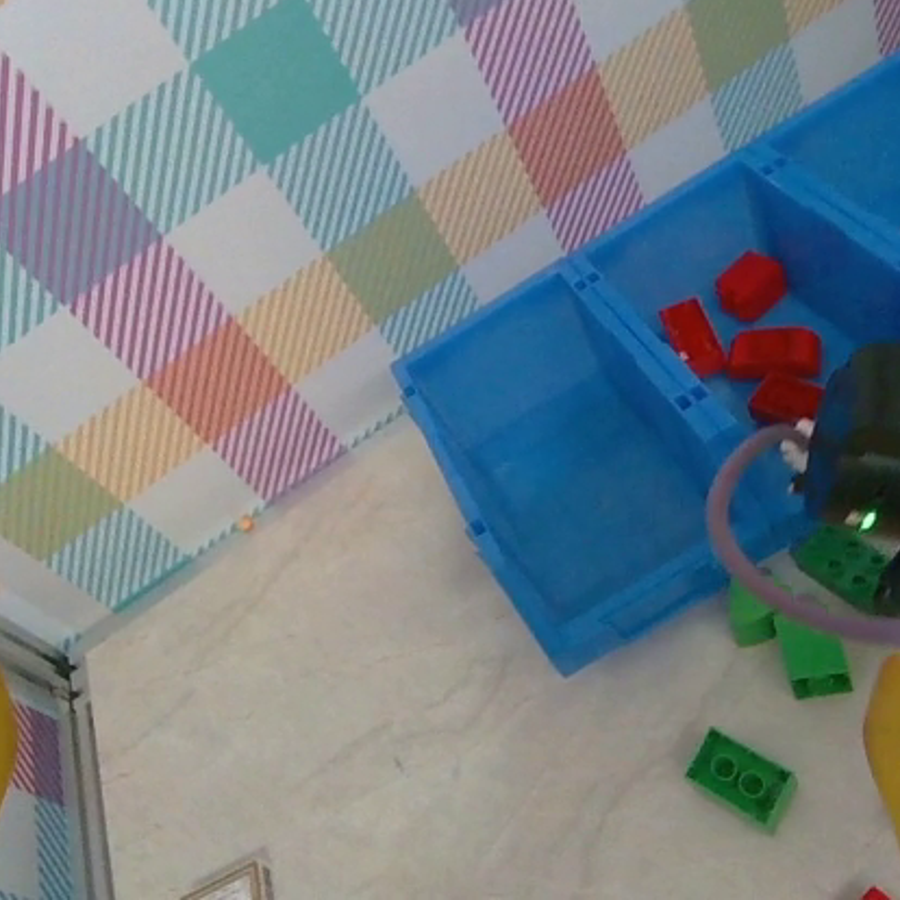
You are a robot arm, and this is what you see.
- For a close-range photo scan at the same distance, which of the green lego seen at [731, 770] or the blue bin seen at [577, 453] would take more shots to cover completely?
- The blue bin.
- Which one is the better candidate to cover up the other by being placed over it, the blue bin seen at [577, 453] or the green lego seen at [731, 770]?
- The blue bin.
- To shove the green lego seen at [731, 770] toward the middle of the image, which side of it do you press on, right or left?
- Right.
- If you stood in front of the camera looking at it, would the green brick seen at [814, 655] be on your left?
- Yes.
